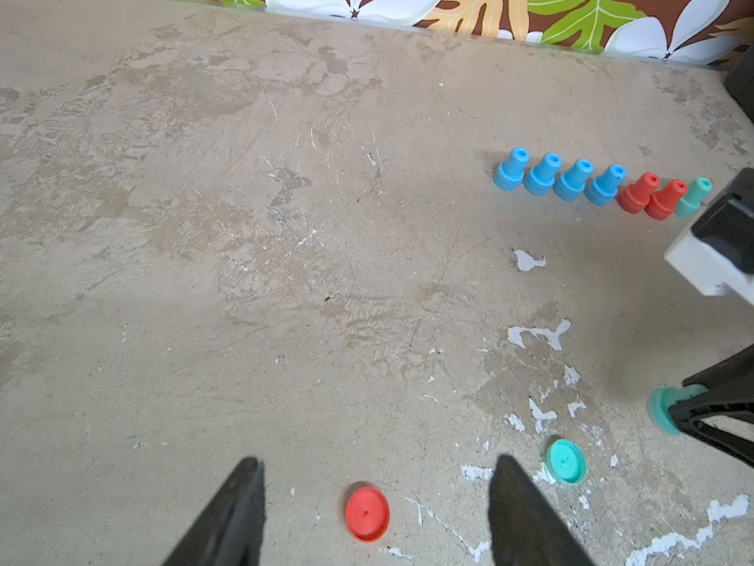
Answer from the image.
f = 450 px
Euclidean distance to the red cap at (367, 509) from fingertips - 21 centimeters.
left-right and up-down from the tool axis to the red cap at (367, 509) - 1 centimeter left / 18 centimeters down.
